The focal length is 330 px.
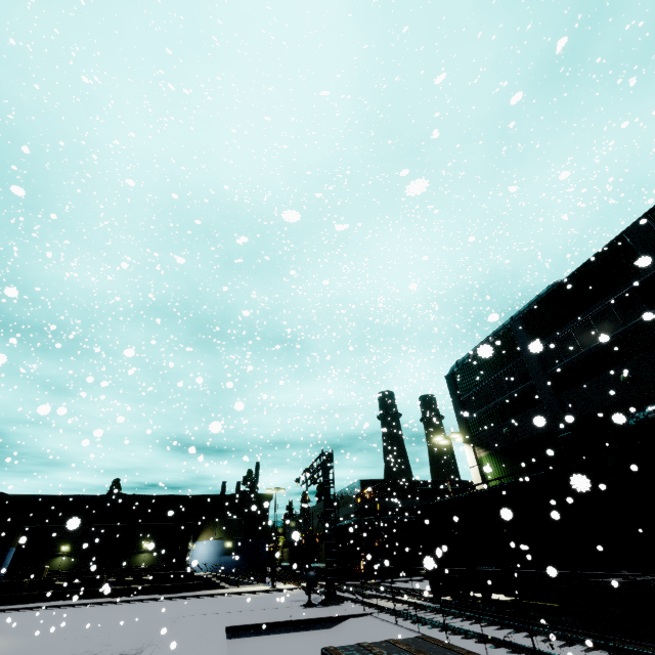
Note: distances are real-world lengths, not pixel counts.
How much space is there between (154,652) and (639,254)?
25767 mm

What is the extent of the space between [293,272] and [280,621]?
1726 centimetres

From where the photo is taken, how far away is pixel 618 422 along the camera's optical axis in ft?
10.6

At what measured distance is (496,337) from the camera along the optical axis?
23.5 meters

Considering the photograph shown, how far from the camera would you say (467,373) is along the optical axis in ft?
85.9

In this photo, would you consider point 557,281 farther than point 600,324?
Yes

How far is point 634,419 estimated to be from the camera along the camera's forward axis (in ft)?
44.7

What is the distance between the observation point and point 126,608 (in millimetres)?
26141

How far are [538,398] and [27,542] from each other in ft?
165

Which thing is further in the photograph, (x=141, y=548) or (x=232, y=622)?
(x=141, y=548)

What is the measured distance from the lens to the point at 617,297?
16188 millimetres

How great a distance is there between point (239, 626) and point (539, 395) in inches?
785

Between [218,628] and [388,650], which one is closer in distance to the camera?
[388,650]

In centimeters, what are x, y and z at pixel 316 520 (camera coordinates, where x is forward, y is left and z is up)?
(6350, 208, -3741)

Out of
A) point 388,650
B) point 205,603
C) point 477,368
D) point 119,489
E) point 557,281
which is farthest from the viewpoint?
point 119,489

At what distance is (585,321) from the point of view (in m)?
17.6

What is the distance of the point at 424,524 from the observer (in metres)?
20.7

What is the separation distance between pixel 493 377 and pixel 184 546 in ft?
126

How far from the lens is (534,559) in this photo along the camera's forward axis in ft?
43.3

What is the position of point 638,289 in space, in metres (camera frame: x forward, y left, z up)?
(15.44, -14.64, 1.81)

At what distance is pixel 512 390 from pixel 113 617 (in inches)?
1202

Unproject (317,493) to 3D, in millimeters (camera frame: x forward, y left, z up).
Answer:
(72875, 2163, -37007)

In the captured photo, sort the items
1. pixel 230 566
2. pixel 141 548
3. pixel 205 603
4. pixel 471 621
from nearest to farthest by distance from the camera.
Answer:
pixel 471 621 → pixel 205 603 → pixel 141 548 → pixel 230 566
